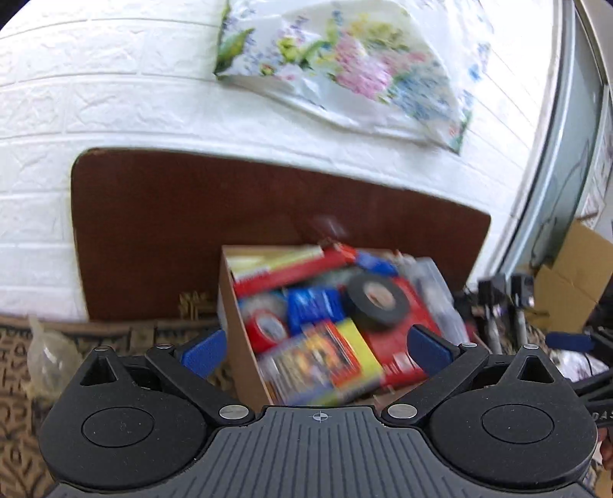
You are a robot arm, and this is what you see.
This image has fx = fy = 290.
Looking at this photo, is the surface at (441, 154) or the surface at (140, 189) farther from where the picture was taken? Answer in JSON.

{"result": "surface at (441, 154)"}

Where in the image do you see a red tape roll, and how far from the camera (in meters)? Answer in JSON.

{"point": [266, 330], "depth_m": 0.284}

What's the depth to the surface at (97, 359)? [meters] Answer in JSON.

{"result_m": 0.073}

